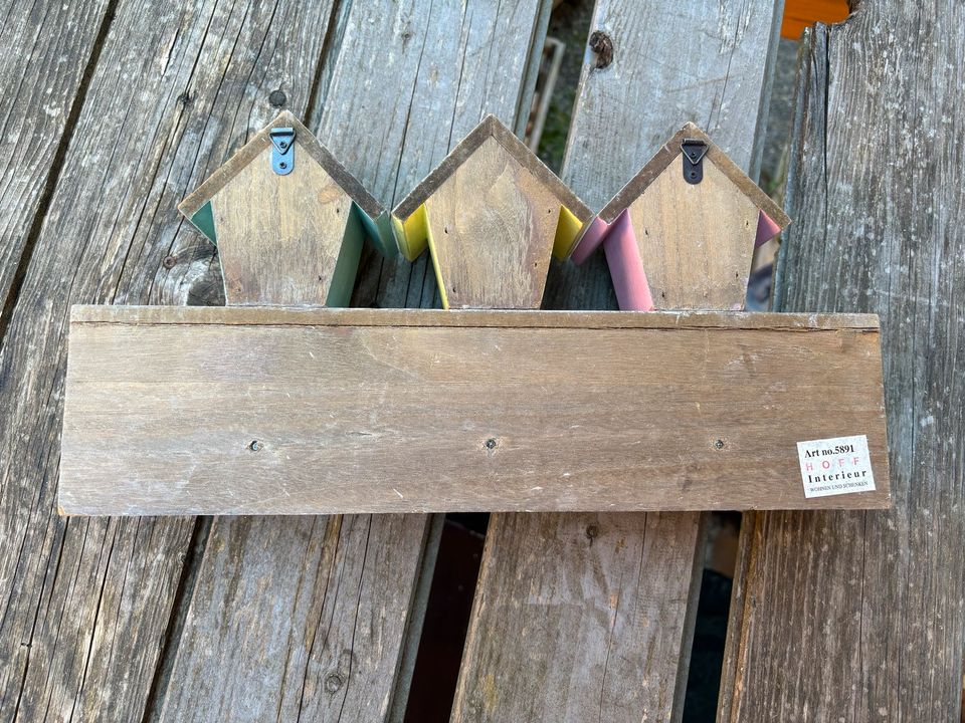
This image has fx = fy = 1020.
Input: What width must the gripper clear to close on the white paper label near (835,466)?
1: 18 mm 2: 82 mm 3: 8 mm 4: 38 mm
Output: 4: 38 mm
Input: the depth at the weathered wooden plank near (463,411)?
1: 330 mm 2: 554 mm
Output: 2: 554 mm
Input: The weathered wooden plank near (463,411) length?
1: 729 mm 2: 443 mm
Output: 2: 443 mm
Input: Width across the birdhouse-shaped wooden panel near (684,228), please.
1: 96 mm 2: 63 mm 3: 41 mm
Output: 1: 96 mm
